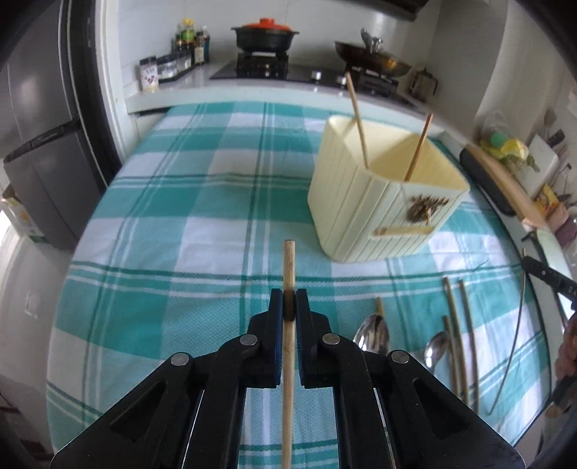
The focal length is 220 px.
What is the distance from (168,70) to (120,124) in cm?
24.1

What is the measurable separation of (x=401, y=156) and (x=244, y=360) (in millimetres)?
312

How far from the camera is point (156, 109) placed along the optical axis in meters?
0.498

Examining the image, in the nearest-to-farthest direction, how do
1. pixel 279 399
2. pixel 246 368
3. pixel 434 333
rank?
pixel 246 368, pixel 279 399, pixel 434 333

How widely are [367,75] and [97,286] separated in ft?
3.204

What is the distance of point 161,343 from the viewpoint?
176 millimetres

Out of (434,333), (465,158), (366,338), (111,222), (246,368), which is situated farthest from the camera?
(465,158)

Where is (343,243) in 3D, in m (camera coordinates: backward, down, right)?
(-0.234, 0.005, 0.061)

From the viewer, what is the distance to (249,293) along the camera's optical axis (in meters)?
0.223

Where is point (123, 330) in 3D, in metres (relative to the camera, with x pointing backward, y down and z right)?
(-0.173, 0.096, -0.171)

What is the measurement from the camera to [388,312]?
22.7 cm

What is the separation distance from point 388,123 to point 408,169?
1.439 ft

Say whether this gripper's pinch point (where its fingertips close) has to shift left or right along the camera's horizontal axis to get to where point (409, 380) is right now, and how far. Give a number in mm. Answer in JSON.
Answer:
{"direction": "right", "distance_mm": 37}

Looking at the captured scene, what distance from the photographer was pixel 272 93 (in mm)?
503

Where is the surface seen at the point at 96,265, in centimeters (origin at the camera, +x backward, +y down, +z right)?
(-20.8, 3.4, -24.4)

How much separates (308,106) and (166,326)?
0.599 meters

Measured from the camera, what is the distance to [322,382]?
0.203ft

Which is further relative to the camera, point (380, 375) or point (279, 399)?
point (279, 399)

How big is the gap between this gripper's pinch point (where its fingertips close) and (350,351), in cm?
6.8

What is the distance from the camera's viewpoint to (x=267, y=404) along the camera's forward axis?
0.519ft

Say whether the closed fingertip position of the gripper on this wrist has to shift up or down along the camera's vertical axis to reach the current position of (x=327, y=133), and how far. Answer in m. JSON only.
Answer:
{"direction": "up", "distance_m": 0.151}

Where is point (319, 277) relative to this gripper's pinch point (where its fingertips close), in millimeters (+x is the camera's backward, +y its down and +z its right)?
(-114, 9, 37)

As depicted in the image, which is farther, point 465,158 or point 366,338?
point 465,158

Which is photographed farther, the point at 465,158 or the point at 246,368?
the point at 465,158

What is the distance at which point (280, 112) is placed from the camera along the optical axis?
1.637 feet

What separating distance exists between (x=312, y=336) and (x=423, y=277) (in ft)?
0.839

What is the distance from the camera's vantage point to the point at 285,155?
383 mm
